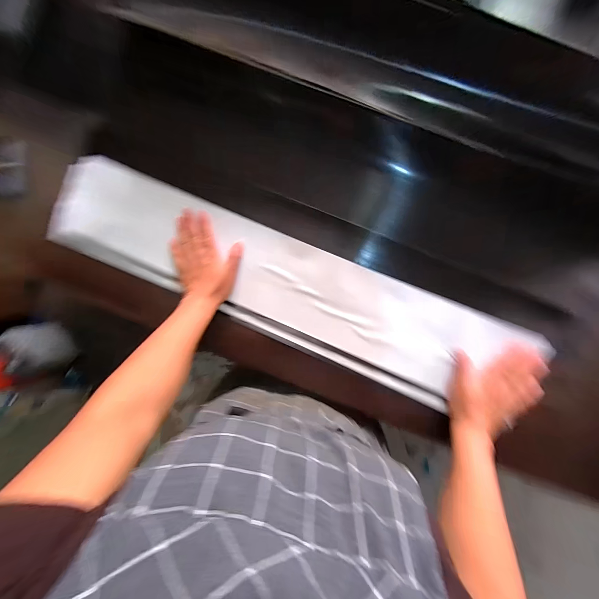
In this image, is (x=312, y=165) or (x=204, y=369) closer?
(x=312, y=165)

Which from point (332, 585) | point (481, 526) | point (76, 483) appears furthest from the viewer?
point (481, 526)

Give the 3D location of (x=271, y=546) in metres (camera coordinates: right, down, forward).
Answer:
(-0.018, 0.154, 0.172)

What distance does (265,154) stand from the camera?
47.6cm

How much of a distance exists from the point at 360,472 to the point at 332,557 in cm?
7.0

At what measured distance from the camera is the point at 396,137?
45.9cm

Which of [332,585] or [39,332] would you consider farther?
[39,332]

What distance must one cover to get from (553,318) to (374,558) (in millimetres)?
469

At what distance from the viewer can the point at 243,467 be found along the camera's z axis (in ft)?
0.709

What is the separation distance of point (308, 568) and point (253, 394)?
0.306 m

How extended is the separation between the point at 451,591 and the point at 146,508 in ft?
0.687

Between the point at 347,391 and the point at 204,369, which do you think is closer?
the point at 347,391

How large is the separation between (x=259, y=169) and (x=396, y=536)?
50.6 centimetres

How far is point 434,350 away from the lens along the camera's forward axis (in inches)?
18.12

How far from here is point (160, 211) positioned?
48.9 cm

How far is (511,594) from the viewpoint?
28.0 cm

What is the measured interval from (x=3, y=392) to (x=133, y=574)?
139.0cm

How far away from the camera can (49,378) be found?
3.821 feet

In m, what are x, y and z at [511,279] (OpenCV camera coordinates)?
(0.364, -0.034, 0.474)

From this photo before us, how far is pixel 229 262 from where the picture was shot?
0.465 metres

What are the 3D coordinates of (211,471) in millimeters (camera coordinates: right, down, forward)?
(-65, 128, 205)

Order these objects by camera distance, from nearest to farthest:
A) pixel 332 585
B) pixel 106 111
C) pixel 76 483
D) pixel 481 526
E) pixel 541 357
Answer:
pixel 332 585 → pixel 76 483 → pixel 481 526 → pixel 541 357 → pixel 106 111

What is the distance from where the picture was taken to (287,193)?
506mm
